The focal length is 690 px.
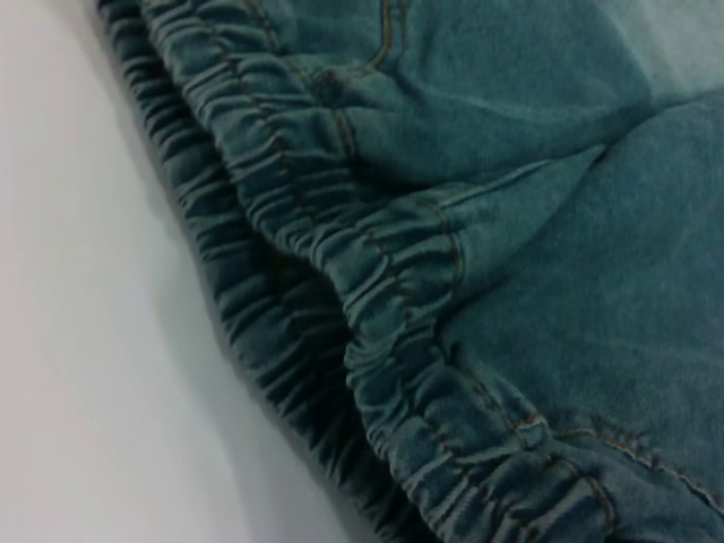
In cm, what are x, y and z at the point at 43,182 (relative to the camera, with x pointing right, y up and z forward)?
(-8.5, 2.5, 18.9)

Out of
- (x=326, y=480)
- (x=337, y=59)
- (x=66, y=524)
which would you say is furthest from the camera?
(x=337, y=59)

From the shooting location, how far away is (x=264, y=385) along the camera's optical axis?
0.632ft

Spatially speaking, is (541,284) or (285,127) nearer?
(285,127)

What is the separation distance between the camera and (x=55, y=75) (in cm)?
20.3

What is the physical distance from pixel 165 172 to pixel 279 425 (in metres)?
0.082

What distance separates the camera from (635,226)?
270 mm

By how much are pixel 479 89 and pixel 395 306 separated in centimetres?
12.2

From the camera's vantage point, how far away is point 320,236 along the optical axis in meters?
0.202

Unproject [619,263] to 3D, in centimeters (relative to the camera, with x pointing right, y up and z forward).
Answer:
(10.2, 0.5, 26.6)

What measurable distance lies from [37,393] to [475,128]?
0.168 metres

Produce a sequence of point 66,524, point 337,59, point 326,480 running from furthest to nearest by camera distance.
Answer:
1. point 337,59
2. point 326,480
3. point 66,524

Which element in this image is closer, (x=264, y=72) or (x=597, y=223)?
(x=264, y=72)

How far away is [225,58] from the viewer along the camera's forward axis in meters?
0.219

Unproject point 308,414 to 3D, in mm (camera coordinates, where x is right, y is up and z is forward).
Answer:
(-13, -39, 194)

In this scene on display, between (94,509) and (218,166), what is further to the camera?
(218,166)

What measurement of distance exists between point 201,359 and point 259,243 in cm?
3.9

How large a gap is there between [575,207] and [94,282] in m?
0.173

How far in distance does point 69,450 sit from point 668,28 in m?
0.364

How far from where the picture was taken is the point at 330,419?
0.196 m

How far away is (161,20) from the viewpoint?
212 millimetres

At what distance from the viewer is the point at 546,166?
26.5cm

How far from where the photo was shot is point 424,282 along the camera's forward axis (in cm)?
21.1
